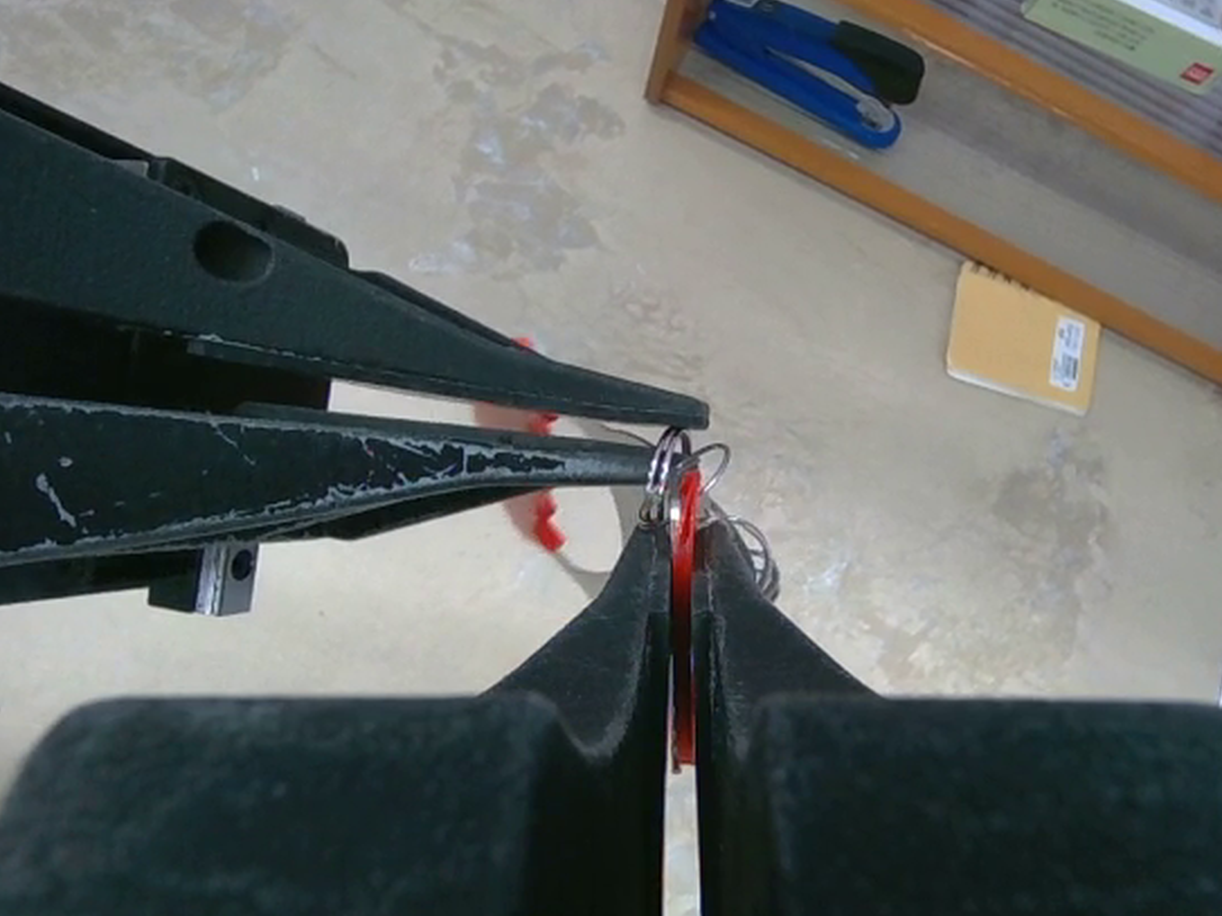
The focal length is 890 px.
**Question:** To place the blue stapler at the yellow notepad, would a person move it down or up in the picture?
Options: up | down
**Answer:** down

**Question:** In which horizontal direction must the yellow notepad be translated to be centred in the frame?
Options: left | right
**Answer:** left

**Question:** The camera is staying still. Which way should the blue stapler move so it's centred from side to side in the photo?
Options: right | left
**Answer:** left

